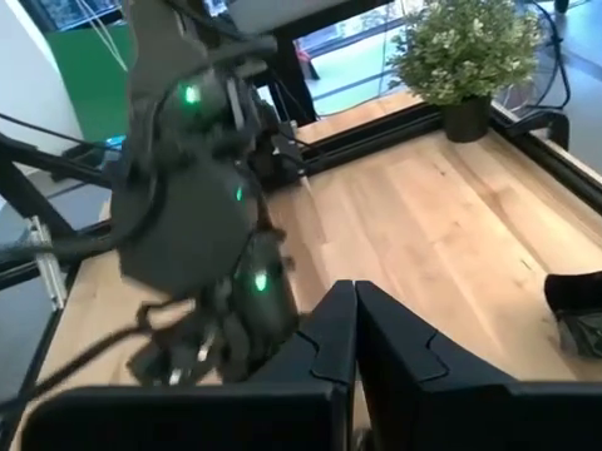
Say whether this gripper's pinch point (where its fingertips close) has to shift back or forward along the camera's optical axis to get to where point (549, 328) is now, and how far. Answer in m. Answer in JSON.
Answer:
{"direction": "forward", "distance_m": 0.259}

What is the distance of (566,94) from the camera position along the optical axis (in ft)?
6.565

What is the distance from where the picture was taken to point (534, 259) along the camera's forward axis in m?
0.427

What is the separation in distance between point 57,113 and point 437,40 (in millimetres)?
3448

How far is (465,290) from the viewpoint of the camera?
1.410 ft

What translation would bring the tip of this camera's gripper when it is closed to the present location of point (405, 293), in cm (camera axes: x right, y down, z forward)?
(10.2, 5.8, 34.3)

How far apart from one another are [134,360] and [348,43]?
3.503 metres

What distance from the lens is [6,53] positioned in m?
2.894

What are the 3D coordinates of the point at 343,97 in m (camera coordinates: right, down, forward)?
(0.281, -0.850, 2.679)

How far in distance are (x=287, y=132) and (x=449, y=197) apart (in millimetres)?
343

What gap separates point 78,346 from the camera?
55.9 centimetres

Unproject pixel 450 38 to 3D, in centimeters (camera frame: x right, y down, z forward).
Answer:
(18.5, -23.2, 49.2)

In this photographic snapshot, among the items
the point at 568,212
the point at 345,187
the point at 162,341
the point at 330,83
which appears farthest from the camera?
the point at 330,83

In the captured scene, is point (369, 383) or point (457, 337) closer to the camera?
point (369, 383)

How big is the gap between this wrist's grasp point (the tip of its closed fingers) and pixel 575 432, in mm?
74

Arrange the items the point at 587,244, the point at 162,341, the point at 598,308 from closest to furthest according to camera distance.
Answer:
the point at 162,341 → the point at 598,308 → the point at 587,244

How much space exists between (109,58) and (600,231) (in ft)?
10.957

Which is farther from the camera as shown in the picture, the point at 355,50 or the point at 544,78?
the point at 355,50

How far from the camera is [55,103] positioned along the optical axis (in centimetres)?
317.8

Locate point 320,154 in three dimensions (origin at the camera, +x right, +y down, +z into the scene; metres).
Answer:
(0.034, -0.122, 0.701)

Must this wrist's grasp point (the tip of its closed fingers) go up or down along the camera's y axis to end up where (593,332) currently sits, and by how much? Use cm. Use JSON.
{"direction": "down", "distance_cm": 7.8}

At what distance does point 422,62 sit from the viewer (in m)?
0.529

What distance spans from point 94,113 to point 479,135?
10.845 feet

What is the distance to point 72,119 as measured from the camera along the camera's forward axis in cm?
329.8

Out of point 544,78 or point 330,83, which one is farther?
point 330,83

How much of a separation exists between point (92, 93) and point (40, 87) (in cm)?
34.9

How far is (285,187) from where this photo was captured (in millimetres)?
687
